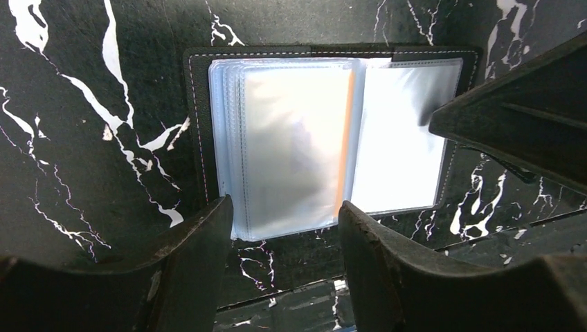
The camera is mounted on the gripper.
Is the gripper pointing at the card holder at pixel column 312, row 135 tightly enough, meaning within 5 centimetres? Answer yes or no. Yes.
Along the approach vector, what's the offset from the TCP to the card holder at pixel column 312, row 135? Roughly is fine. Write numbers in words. Three centimetres.
